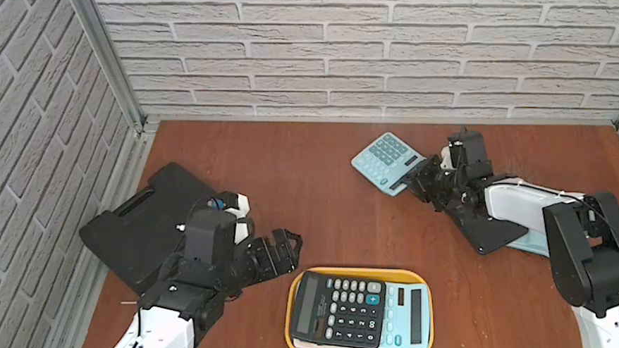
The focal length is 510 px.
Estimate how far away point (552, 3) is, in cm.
103.4
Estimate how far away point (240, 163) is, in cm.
114.2
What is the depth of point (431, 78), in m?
1.184
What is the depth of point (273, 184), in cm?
111.1
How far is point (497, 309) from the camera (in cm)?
93.3
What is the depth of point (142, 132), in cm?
123.8
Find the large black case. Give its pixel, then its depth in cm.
(132, 237), 96.5 cm
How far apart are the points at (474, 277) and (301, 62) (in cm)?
59.1
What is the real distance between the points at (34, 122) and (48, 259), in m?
0.248
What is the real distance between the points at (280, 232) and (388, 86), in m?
0.555
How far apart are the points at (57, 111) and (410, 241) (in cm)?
71.0
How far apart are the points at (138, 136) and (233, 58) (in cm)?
33.0
